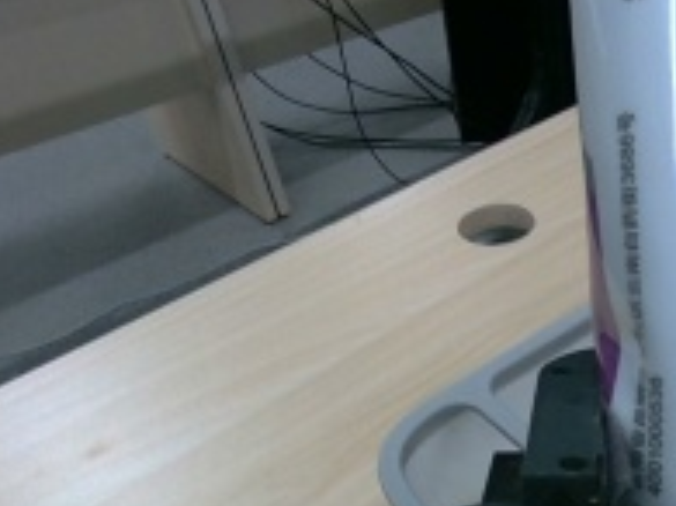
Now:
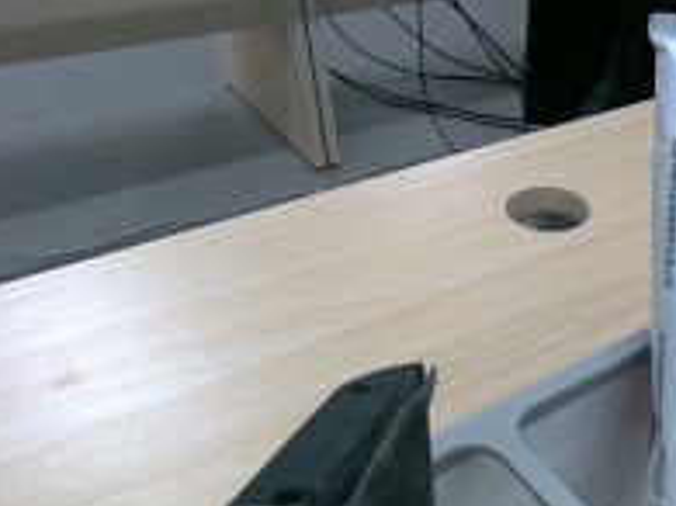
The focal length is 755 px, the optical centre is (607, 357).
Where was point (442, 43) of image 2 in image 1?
[368, 78]
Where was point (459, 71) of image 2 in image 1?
[389, 102]
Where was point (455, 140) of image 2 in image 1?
[399, 170]
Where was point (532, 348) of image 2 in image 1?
[502, 350]
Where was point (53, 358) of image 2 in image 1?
[81, 434]
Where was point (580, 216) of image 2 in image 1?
[526, 226]
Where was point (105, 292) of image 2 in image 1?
[113, 369]
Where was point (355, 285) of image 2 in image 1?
[335, 323]
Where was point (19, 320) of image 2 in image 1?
[41, 407]
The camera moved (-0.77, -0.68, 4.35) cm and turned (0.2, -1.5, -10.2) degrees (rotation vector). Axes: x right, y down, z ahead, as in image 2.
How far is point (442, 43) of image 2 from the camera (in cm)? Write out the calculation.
Same point in image 1: (368, 78)
Lens distortion: small
Corrected for the turn = (368, 78) rotated by (-0.2, 1.5, 10.2) degrees = (442, 47)
Parallax in y = 47 - 43 = 4 px, too small to triangulate
Depth ≈ 202.1 cm
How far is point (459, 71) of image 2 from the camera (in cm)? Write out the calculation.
Same point in image 1: (389, 102)
Lens distortion: small
Corrected for the turn = (389, 102) rotated by (-0.2, 1.5, 10.2) degrees = (458, 74)
Parallax in y = 74 - 71 = 3 px, too small to triangulate
Depth ≈ 202.7 cm
